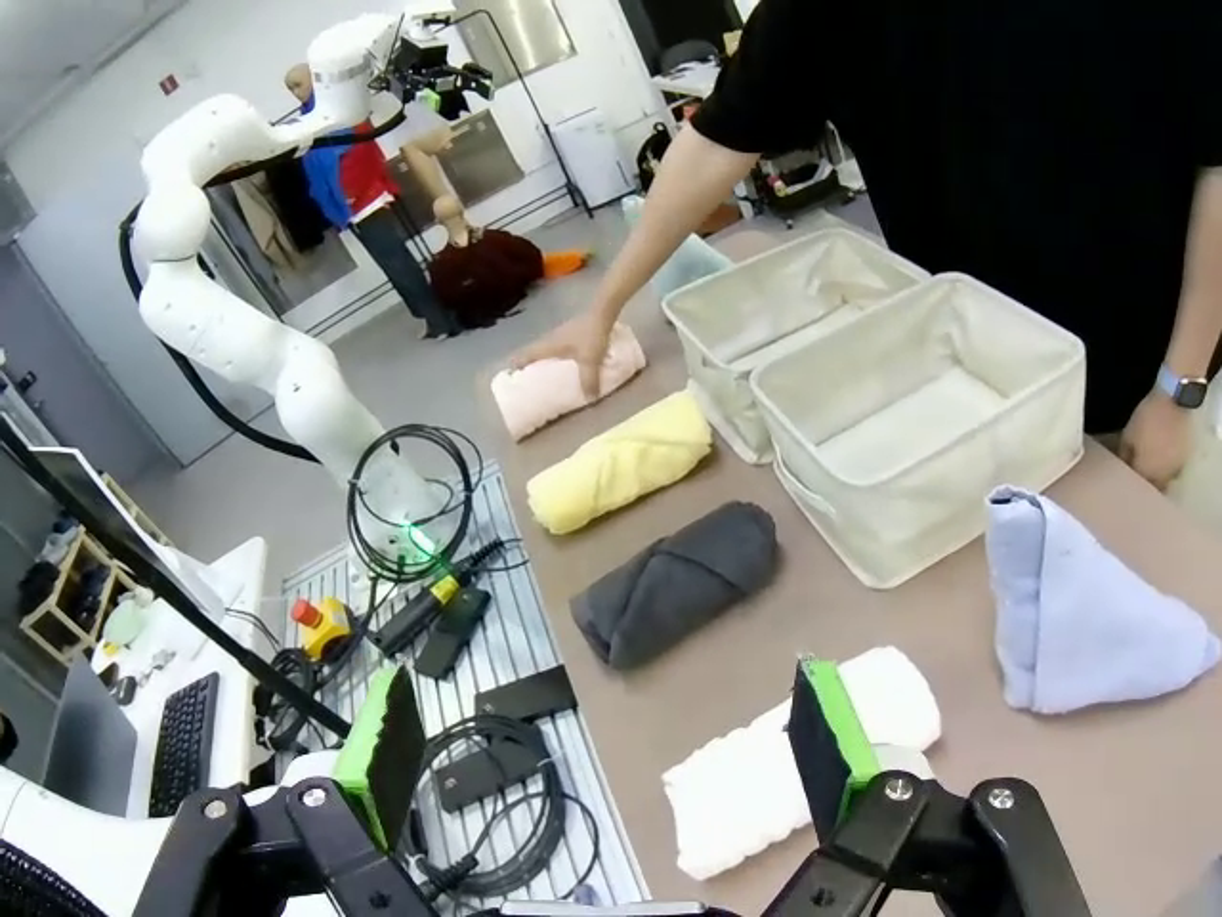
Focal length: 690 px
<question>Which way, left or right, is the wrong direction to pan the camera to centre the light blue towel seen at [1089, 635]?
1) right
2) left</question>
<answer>2)</answer>
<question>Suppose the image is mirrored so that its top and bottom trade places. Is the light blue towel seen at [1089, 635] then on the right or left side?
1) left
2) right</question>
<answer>2)</answer>
